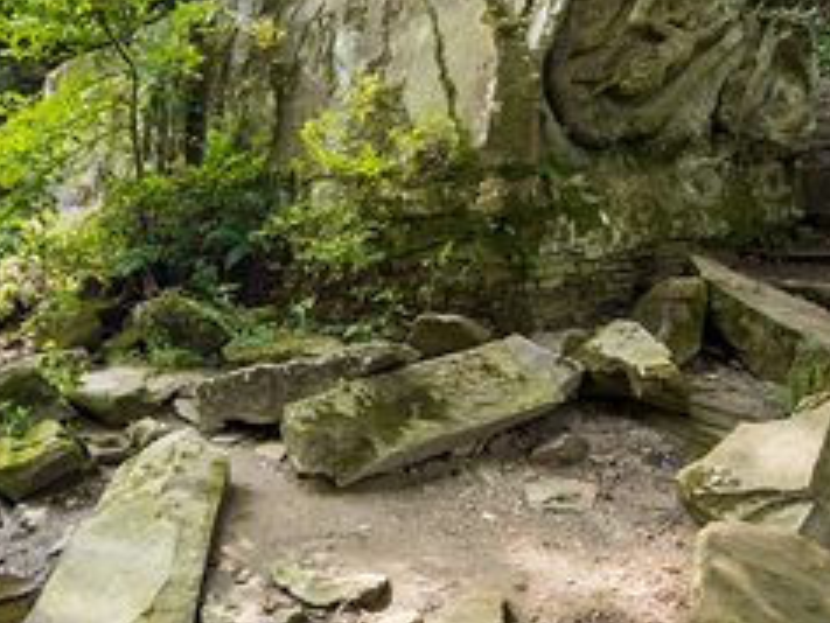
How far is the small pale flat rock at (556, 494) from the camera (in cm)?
391.6
